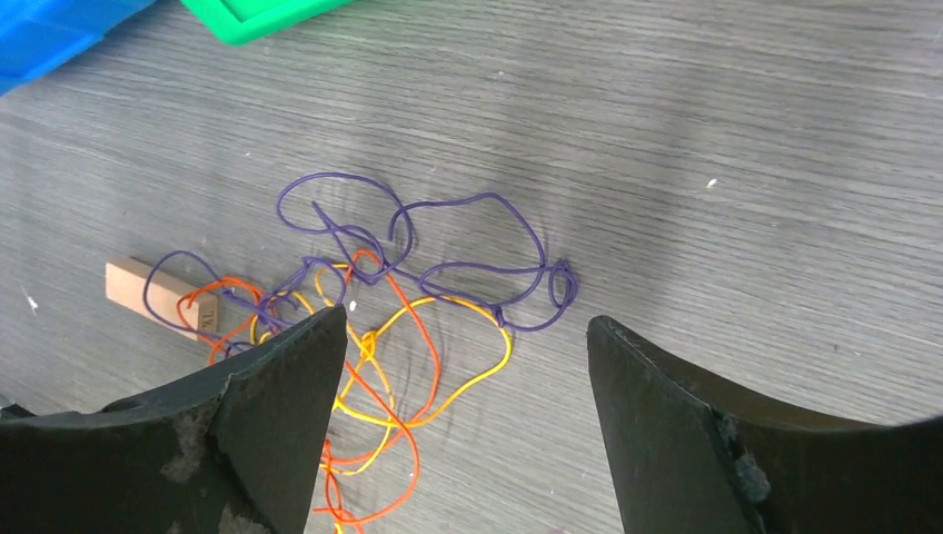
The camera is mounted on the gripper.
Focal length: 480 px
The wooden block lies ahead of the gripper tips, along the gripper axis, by 95 mm.
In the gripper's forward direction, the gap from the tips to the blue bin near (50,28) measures 145 mm.
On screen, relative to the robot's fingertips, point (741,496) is lower.
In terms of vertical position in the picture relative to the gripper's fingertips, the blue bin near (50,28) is further up.
